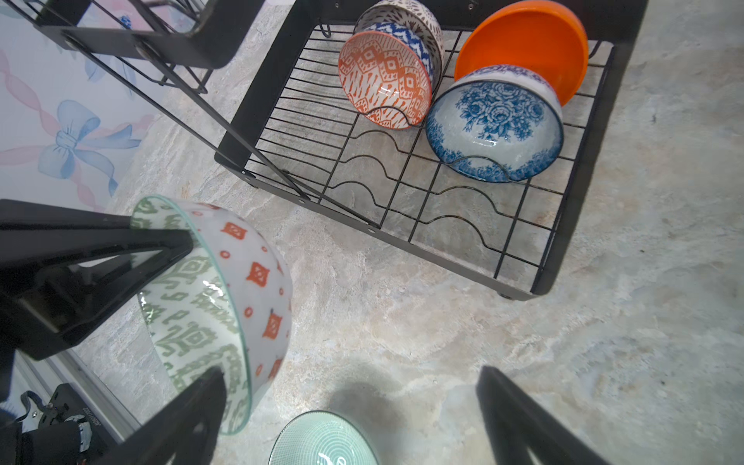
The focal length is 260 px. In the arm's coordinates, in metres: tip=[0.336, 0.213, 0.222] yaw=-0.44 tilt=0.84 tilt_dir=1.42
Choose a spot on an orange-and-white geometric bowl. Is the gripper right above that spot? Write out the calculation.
Orange-and-white geometric bowl: at (386, 85)
Where the gripper would land: (415, 347)
Error right in the picture ≈ -0.013 m
Error up in the picture ≈ 0.304 m
Picture right, in the arm's axes = (cos(yaw), sin(yaw)) = (cos(-0.44), sin(-0.44)) = (0.905, -0.426)
Picture up, in the arm's axes = (-sin(yaw), cos(yaw)) = (0.426, 0.905)
Move = error right * picture right + error up * picture up = -0.013 * (0.905, -0.426) + 0.304 * (0.426, 0.905) = (0.118, 0.281) m
New position = tip + move = (0.336, 0.213) + (0.118, 0.281) = (0.454, 0.494) m
Distance to move = sqrt(0.118^2 + 0.281^2) = 0.305 m
Lined up (within 0.02 m)? 0.305 >= 0.02, so no
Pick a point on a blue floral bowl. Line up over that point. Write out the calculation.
Blue floral bowl: at (495, 129)
Where the gripper would land: (415, 347)
Error right in the picture ≈ 0.104 m
Error up in the picture ≈ 0.207 m
Picture right, in the arm's axes = (cos(yaw), sin(yaw)) = (cos(-0.44), sin(-0.44)) = (0.905, -0.426)
Picture up, in the arm's axes = (-sin(yaw), cos(yaw)) = (0.426, 0.905)
Move = error right * picture right + error up * picture up = 0.104 * (0.905, -0.426) + 0.207 * (0.426, 0.905) = (0.182, 0.143) m
New position = tip + move = (0.336, 0.213) + (0.182, 0.143) = (0.518, 0.356) m
Distance to move = sqrt(0.182^2 + 0.143^2) = 0.231 m
Lined up before moving (within 0.02 m)? 0.231 >= 0.02, so no
